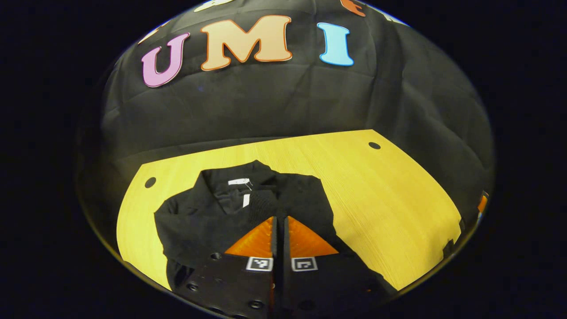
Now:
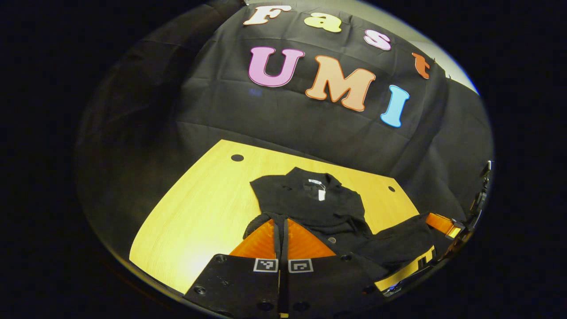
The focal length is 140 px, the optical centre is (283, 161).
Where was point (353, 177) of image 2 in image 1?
[309, 147]
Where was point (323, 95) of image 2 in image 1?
[226, 61]
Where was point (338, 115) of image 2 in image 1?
[259, 75]
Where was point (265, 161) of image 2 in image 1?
[177, 175]
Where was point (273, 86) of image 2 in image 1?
[169, 80]
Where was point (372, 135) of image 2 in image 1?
[318, 83]
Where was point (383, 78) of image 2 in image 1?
[304, 18]
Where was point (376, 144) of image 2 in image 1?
[330, 94]
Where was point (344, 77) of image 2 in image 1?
[246, 31]
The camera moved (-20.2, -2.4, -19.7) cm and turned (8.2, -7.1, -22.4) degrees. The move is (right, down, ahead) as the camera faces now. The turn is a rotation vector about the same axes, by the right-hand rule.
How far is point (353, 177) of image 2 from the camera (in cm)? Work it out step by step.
In image 1: (309, 147)
Lens distortion: too large to triangulate
Estimated depth ≈ 59.0 cm
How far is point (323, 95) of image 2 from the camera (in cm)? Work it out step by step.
In image 1: (226, 61)
Lens distortion: too large to triangulate
Estimated depth ≈ 62.3 cm
